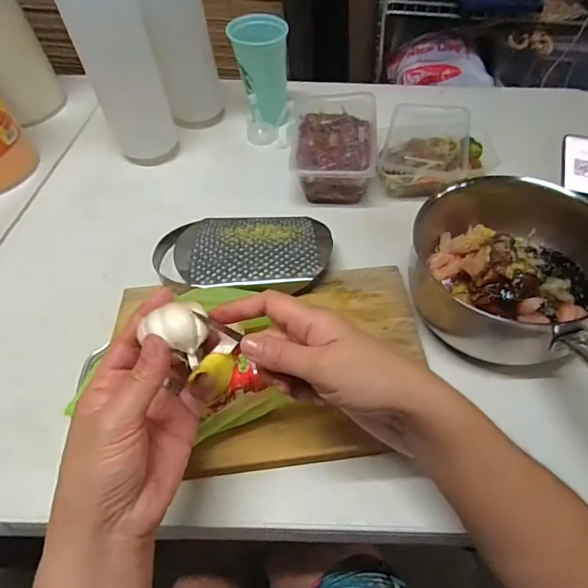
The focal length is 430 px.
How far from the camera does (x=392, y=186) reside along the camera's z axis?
1.950 feet

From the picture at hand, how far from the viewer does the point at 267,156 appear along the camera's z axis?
69.6cm

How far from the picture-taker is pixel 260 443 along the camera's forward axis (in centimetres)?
40.0

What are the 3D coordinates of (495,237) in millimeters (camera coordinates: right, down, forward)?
(215, -60, 431)

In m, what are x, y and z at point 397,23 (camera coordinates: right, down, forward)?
(0.273, -0.689, 1.082)

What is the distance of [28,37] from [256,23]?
0.37m

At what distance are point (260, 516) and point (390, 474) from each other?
117 mm

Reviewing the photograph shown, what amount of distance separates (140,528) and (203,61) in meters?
0.63

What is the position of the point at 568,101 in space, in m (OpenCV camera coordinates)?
(0.457, -0.320, 0.664)

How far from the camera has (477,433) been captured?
27.5 centimetres

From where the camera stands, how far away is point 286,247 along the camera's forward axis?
51.1cm

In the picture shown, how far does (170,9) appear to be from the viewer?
24.15 inches

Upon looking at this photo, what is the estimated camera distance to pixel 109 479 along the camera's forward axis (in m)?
0.25

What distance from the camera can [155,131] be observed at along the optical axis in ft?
2.18

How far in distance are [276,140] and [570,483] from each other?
23.86 inches

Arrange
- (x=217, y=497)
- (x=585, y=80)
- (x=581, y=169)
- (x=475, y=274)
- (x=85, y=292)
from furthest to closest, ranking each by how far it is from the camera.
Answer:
1. (x=585, y=80)
2. (x=581, y=169)
3. (x=85, y=292)
4. (x=475, y=274)
5. (x=217, y=497)

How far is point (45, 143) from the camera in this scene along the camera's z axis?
71.3 cm

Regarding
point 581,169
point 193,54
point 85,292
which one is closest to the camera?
point 85,292

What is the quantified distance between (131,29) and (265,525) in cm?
59.2

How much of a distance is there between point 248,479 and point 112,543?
5.81 inches

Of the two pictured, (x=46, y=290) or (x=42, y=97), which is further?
(x=42, y=97)

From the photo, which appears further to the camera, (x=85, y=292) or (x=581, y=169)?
(x=581, y=169)

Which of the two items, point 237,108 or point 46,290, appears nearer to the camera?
point 46,290
